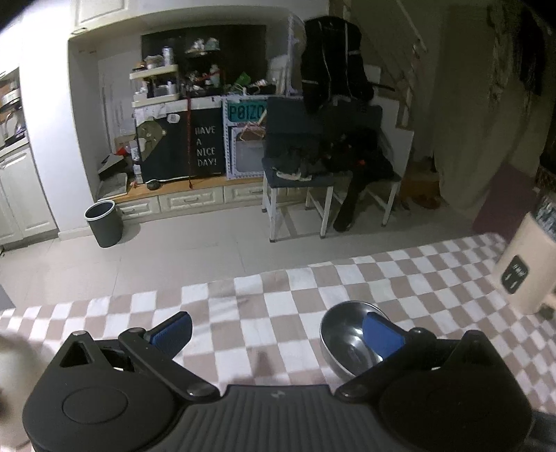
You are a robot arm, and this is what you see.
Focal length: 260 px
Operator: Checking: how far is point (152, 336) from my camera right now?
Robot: ~9 cm.
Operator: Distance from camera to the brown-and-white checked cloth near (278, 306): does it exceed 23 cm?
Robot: Yes.
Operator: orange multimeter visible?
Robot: No.
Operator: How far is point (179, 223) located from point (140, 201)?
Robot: ~33 cm.
